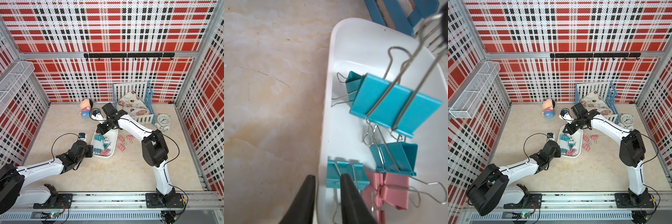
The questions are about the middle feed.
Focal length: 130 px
how far should the hand go to the side and up or down to be in front of the teal folding binder clip at (396, 105)
No need to be exact. Write numbers in words.
=> Right two inches, then up two inches
Suppose you drive the end effector forward by 9 inches. Would you still come up short of the shallow white plastic storage box at (357, 36)? Answer yes or no.
=> No
Side of the shallow white plastic storage box at (357, 36) with respect to the end effector: left or right?
=> Right
